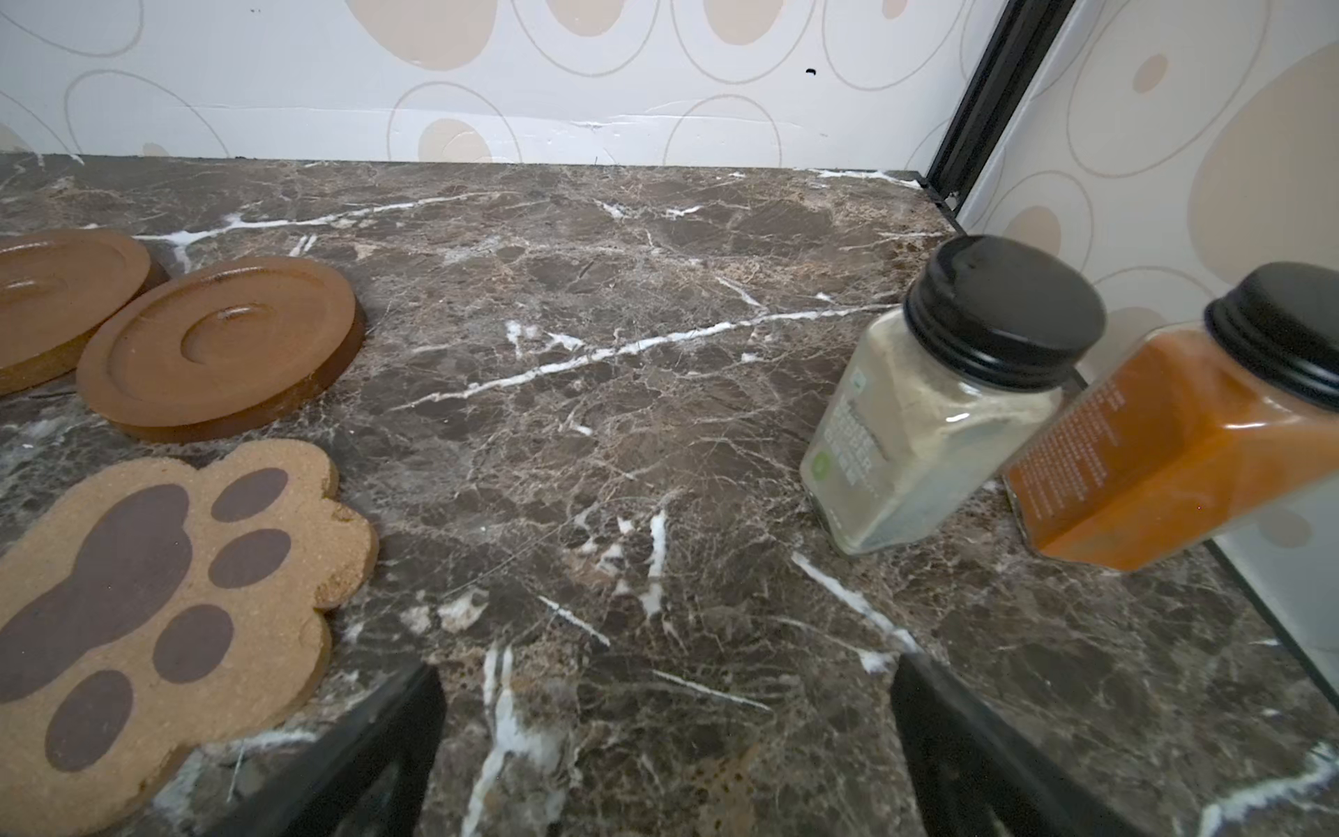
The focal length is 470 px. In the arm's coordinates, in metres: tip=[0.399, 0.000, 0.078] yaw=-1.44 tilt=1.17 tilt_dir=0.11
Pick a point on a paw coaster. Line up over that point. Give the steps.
Paw coaster: pixel (169, 585)
Going straight down, the gripper lands at: (653, 738)
Offset right in the picture: about -0.165 m
Offset up in the picture: about 0.041 m
Picture right, in the arm's axes = (cos(yaw), sin(yaw)) = (cos(-1.44), sin(-1.44)) = (0.130, -0.991)
Picture up, in the arm's axes = (-sin(yaw), cos(yaw)) = (0.991, 0.130)
Move = offset right * picture right + offset up * picture up = -0.165 * (0.130, -0.991) + 0.041 * (0.991, 0.130) = (0.019, 0.169) m
Target = tip + move = (0.399, 0.000) + (0.019, 0.169) = (0.418, 0.169) m
Distance to move = sqrt(0.019^2 + 0.169^2) = 0.170 m
Lined up before the move (within 0.02 m)? 0.170 >= 0.02, so no
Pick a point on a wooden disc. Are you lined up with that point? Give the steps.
Wooden disc: pixel (234, 341)
Going straight down, the gripper lands at: (653, 738)
Offset right in the picture: about -0.201 m
Offset up in the picture: about 0.149 m
Picture right, in the arm's axes = (cos(yaw), sin(yaw)) = (cos(-1.44), sin(-1.44)) = (0.130, -0.991)
Picture up, in the arm's axes = (-sin(yaw), cos(yaw)) = (0.991, 0.130)
Move = offset right * picture right + offset up * picture up = -0.201 * (0.130, -0.991) + 0.149 * (0.991, 0.130) = (0.122, 0.219) m
Target = tip + move = (0.399, 0.000) + (0.122, 0.219) = (0.521, 0.219) m
Distance to move = sqrt(0.122^2 + 0.219^2) = 0.251 m
Lined up (within 0.02 m)? 0.251 >= 0.02, so no
